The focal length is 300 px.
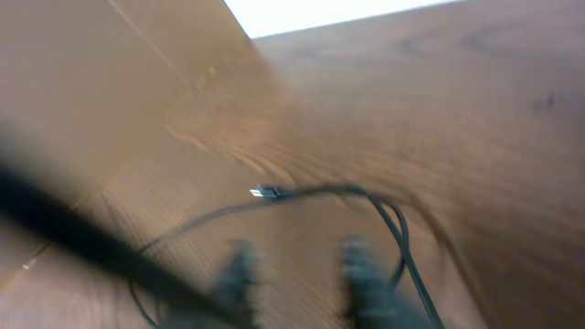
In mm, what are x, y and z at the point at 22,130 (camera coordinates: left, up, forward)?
(511, 63, 561)

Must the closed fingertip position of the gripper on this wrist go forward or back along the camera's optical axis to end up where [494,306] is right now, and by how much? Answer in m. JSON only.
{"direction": "forward", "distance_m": 0.085}

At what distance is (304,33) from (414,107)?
0.373 m

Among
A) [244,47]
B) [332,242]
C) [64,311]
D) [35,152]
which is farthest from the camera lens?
[244,47]

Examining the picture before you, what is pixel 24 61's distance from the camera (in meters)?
0.542

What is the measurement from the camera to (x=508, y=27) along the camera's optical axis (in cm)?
31.8

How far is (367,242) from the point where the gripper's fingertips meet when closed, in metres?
0.172

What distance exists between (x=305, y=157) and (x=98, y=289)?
1.159ft

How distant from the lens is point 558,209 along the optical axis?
193 millimetres

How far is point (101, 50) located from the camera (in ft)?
2.006

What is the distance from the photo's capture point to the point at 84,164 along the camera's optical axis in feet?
2.090

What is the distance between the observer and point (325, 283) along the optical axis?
246 millimetres

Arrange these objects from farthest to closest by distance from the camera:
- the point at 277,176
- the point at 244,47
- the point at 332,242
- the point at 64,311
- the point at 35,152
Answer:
the point at 244,47
the point at 35,152
the point at 64,311
the point at 277,176
the point at 332,242

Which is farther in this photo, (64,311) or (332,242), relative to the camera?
(64,311)

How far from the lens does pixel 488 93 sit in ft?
0.916

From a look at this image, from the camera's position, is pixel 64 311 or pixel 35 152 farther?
pixel 35 152

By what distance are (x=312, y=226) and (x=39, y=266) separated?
0.609 m

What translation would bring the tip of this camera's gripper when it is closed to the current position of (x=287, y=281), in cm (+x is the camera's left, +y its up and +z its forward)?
(0.2, -7.2, 17.2)

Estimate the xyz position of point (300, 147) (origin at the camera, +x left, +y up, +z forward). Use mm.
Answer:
(-13, 20, 381)

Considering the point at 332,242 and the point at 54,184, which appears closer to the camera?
the point at 332,242

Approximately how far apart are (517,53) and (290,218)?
0.923ft

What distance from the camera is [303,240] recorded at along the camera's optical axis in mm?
286

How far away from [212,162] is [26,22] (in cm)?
44.1

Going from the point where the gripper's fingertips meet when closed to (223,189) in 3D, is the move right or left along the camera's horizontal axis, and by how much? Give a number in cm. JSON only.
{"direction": "left", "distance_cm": 9.2}

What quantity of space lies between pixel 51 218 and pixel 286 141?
56.5 centimetres

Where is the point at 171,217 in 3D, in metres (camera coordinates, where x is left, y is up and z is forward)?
(0.175, -0.081, 0.437)

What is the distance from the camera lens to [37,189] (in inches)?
23.50
